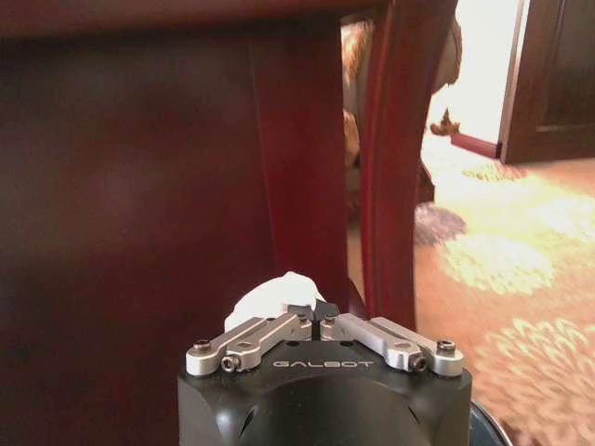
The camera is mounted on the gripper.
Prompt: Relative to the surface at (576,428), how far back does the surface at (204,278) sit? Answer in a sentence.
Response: The gap is 10.3 in.

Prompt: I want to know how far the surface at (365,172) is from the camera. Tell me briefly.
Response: About 17.6 in.

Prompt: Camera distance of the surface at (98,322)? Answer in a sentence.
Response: The camera is 33.3 in from the surface at (98,322).

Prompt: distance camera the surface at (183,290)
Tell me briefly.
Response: 33.9 in.

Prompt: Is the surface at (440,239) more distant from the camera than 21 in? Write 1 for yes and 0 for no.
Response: 1

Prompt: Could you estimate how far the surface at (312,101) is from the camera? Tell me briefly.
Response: Depth: 28.8 in.

